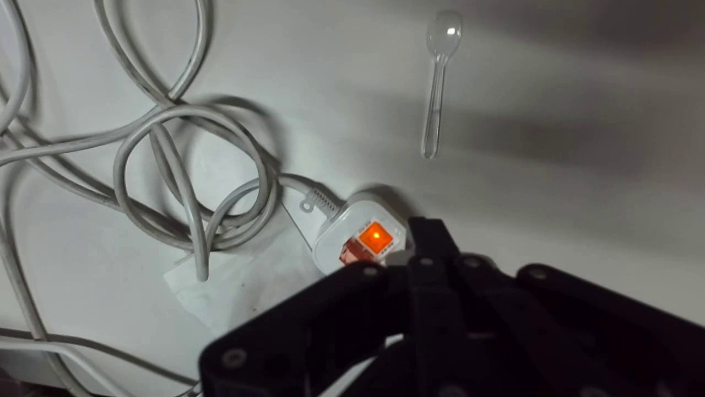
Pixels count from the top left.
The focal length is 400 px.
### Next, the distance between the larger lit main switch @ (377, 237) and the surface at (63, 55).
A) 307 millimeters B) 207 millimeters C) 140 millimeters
A) 307 millimeters

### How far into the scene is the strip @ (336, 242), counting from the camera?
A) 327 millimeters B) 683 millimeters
A) 327 millimeters

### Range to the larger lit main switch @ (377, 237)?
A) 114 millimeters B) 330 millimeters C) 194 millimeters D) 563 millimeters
B) 330 millimeters

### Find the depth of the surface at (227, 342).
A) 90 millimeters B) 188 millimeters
A) 90 millimeters

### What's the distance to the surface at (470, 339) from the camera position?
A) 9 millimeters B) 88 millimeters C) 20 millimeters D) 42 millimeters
B) 88 millimeters

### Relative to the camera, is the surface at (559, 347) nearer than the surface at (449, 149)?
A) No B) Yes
B) Yes

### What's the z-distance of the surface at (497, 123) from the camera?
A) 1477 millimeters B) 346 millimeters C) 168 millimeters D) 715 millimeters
B) 346 millimeters

